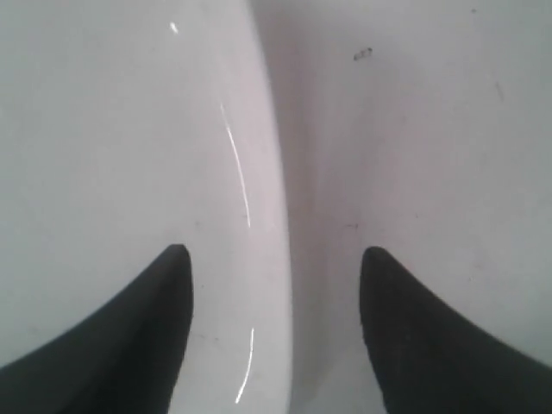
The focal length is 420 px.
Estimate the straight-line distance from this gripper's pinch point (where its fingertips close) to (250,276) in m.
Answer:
0.075

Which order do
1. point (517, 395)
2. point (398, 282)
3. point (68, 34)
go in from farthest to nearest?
point (68, 34)
point (398, 282)
point (517, 395)

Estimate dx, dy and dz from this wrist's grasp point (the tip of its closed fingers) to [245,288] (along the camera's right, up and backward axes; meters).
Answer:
(-0.013, -0.014, -0.075)

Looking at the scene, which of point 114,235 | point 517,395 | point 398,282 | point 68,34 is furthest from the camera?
point 114,235

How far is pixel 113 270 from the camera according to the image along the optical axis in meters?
0.194

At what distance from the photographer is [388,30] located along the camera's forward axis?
0.168m

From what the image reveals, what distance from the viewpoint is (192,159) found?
0.595 feet

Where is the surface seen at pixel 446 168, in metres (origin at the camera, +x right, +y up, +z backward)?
(0.074, 0.009, -0.183)

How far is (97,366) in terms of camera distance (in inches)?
2.73

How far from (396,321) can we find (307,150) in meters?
0.100

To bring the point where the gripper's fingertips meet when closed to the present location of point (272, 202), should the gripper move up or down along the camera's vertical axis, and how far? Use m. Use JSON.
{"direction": "up", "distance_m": 0.026}

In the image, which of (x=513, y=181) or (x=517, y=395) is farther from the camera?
(x=513, y=181)

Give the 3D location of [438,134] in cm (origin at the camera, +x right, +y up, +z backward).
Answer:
(6.9, 2.2, -17.9)

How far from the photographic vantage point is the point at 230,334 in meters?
0.199

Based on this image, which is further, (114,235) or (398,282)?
(114,235)

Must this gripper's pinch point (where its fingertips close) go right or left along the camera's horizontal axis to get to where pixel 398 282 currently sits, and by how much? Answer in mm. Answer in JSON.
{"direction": "right", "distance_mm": 28}

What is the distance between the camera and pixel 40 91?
17.4 centimetres

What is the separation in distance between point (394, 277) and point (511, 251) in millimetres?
123

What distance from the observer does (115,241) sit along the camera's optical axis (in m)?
0.191

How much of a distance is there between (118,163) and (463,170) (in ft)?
0.484

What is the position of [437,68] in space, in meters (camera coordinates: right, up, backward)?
(0.065, 0.048, -0.172)

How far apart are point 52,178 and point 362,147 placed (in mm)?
133

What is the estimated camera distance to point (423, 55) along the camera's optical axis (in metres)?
0.171

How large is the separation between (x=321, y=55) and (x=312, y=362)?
0.460ft

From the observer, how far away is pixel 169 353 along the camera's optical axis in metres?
0.094

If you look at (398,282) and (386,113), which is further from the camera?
(386,113)

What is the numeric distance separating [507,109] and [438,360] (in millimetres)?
136
